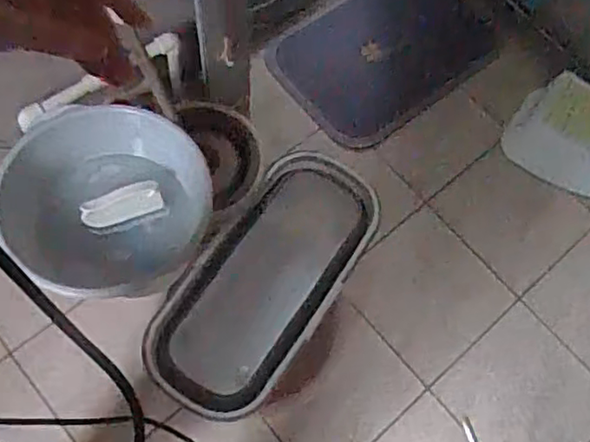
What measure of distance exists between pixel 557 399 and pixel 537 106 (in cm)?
67.3

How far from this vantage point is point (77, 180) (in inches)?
45.40

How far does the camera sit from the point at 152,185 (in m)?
1.135

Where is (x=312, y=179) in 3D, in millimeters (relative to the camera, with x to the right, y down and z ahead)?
(38, -89, 1339)

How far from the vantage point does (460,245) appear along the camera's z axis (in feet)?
4.927

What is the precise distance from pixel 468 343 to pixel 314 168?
51.5 centimetres

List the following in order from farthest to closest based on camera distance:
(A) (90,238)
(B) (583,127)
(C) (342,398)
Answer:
(B) (583,127) → (C) (342,398) → (A) (90,238)

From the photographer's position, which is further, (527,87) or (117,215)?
(527,87)

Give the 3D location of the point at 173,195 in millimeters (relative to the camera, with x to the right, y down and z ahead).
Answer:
(-231, -49, 1188)

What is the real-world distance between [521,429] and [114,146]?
3.310 ft

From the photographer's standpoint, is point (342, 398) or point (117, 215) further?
point (342, 398)

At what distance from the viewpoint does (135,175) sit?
1.190m

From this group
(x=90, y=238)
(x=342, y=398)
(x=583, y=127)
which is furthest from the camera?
(x=583, y=127)

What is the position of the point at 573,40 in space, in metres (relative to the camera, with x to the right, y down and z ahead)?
(0.627, -0.406, 1.398)

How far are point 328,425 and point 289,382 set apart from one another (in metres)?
0.188

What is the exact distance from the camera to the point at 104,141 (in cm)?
116.7

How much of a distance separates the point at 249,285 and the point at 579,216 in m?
0.838

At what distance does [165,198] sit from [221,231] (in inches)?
4.90

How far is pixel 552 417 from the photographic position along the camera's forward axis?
131.9 centimetres

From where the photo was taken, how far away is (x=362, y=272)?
4.918ft

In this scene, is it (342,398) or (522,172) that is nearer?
(342,398)

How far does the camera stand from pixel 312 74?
1.795 metres

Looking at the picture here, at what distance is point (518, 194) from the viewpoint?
157.5cm
